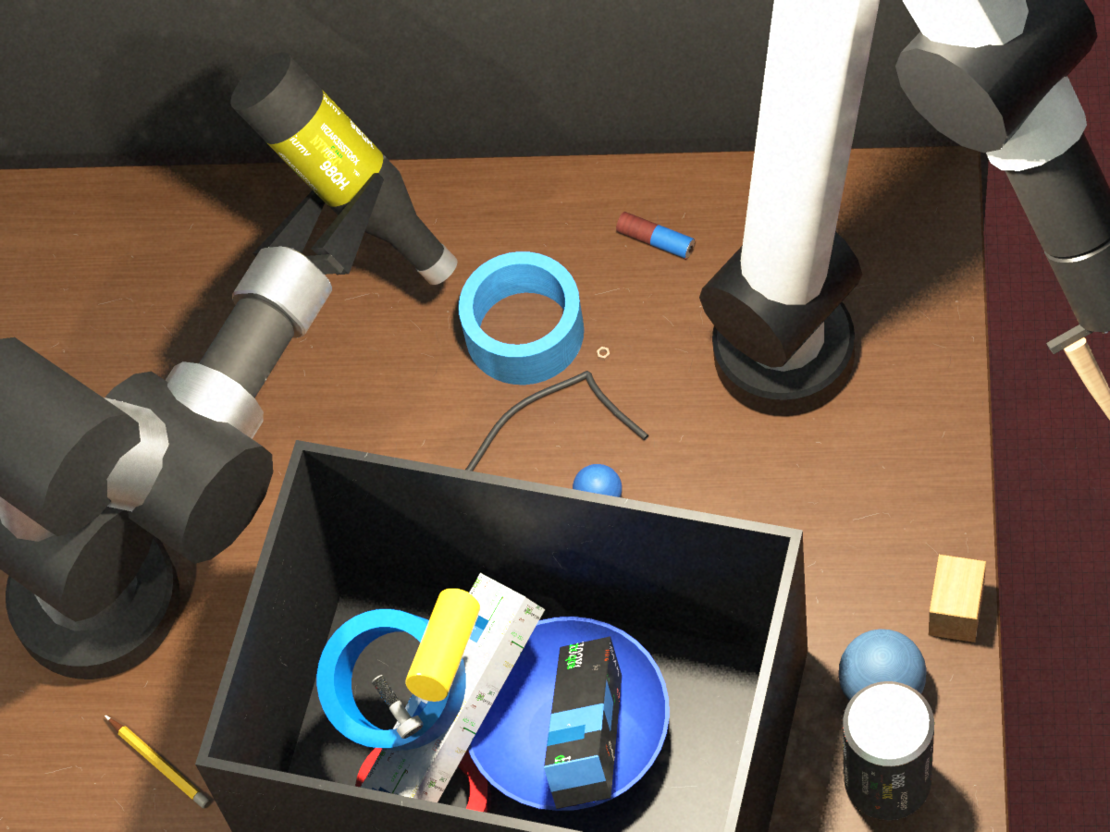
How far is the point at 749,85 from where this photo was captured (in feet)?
8.297

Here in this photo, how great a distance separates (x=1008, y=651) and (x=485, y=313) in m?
0.819

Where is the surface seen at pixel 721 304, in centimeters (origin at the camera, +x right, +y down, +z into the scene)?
(12.9, -8.7, 236.2)

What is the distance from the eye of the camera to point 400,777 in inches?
88.90

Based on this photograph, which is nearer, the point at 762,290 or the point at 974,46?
the point at 974,46

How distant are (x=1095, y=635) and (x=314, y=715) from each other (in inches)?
39.98

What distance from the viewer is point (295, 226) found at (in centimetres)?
240.7

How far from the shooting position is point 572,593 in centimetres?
235.0

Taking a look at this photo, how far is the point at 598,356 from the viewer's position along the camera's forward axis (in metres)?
2.490

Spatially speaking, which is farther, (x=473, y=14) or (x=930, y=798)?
(x=473, y=14)

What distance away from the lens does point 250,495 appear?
7.518 ft

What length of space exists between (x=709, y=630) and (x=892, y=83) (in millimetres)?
501

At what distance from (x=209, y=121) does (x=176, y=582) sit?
429mm

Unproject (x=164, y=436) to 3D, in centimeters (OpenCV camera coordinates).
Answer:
(-28.9, 1.5, 224.1)

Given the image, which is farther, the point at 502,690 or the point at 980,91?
the point at 502,690

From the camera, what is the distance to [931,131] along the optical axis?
2.584m

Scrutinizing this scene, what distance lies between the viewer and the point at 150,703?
238.9 cm
